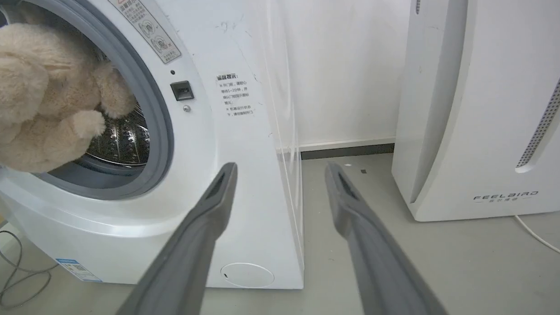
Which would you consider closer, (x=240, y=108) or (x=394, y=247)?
(x=394, y=247)

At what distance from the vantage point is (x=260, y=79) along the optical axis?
0.23 m

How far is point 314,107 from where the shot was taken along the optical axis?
793mm

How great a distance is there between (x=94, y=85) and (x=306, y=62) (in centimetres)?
57.0

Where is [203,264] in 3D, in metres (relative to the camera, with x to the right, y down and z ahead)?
(-0.024, 0.033, 0.068)

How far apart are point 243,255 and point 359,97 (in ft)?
2.01

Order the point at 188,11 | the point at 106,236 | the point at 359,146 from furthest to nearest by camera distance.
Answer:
the point at 359,146, the point at 106,236, the point at 188,11

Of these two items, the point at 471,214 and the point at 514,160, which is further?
the point at 471,214

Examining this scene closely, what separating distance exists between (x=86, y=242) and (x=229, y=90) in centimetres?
48.5

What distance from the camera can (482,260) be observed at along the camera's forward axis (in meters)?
0.49

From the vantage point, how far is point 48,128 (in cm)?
28.0

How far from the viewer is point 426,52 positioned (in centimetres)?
43.0

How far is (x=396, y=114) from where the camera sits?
0.77 metres

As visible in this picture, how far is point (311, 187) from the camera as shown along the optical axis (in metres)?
0.80

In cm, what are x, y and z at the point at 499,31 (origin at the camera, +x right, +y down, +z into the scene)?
(32.7, -18.8, 31.5)

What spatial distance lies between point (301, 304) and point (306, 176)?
0.45m

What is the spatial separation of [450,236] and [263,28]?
0.64 meters

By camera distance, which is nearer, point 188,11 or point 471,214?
point 188,11

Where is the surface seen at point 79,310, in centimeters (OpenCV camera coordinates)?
(-52.5, 40.3, 54.6)

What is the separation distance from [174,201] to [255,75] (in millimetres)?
273

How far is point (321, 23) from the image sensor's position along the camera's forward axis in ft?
2.08

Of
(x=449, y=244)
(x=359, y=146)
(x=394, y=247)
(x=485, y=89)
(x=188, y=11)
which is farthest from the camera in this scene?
(x=359, y=146)

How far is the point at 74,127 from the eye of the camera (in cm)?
28.6
